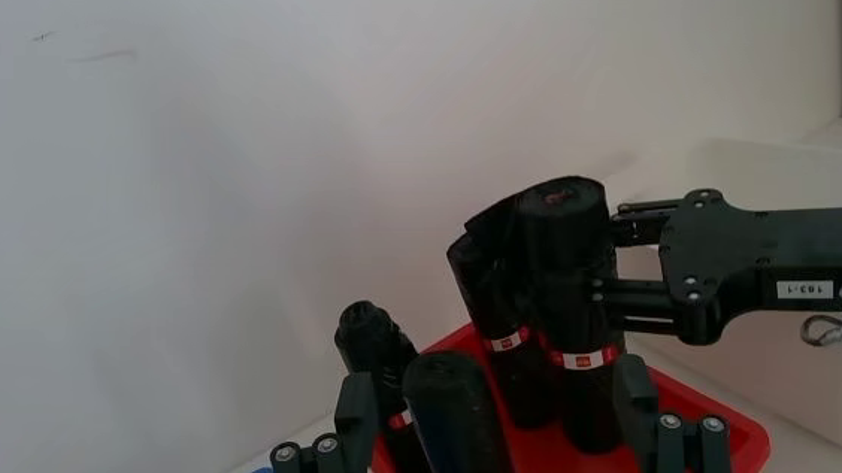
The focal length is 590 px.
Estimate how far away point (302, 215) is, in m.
0.496
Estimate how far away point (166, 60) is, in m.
0.429
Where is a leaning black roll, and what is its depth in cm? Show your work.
Location: (454, 439)
Edges: (421, 444), (498, 418)
Size in the image = sqrt((498 - 421)**2 + (444 - 418)**2) = 81 px
True size ~ 3.9 cm
Distance = focal length * true size / size in the image = 590 * 3.9 / 81 = 28.4 cm
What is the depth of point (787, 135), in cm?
78.3
